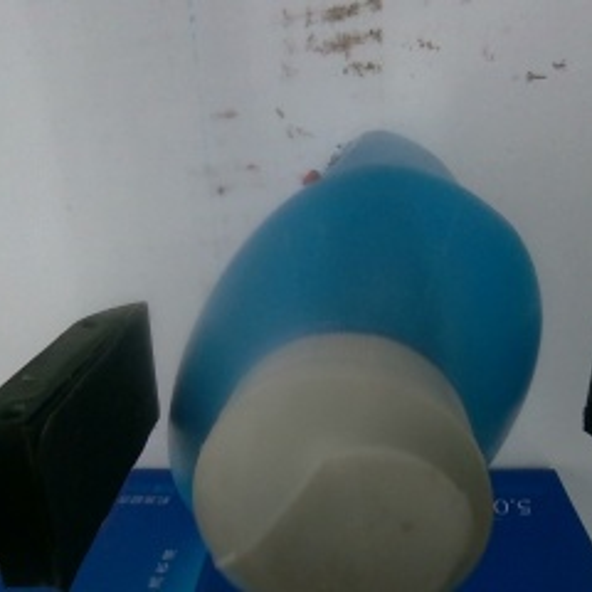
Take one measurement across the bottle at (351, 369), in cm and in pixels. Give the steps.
Real size ≈ 5.1 cm
Edges: (196, 328), (515, 414)
Size in the image = sqrt((515 - 196)^2 + (414 - 328)^2) = 330 px
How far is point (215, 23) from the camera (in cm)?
21.8
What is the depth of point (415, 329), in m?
0.071
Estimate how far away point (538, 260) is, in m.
0.237
